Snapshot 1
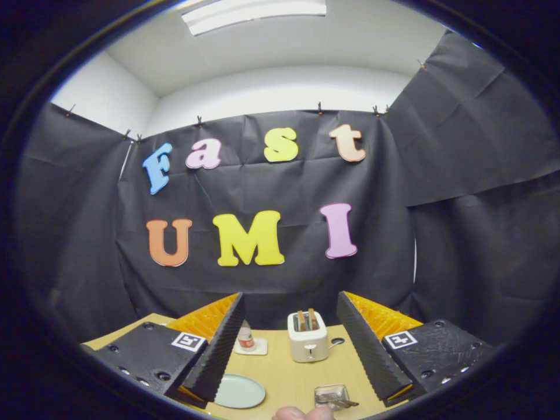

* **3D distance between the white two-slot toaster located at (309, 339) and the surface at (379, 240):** 63.6 centimetres
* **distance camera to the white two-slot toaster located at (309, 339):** 42.3 centimetres
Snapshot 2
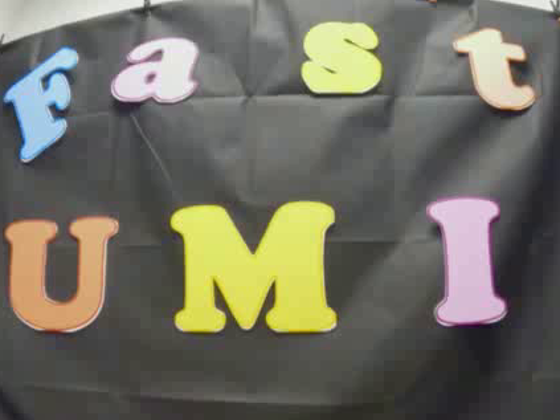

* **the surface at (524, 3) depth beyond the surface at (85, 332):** 21.1 centimetres
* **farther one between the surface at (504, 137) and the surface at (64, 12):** The surface at (64, 12)
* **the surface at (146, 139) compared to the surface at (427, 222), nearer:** The surface at (427, 222)
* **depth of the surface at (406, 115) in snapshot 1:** 73.9 centimetres
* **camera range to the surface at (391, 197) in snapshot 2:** 89.9 centimetres
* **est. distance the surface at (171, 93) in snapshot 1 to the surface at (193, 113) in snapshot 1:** 83.9 centimetres
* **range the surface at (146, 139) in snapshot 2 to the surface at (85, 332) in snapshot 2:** 54.5 centimetres
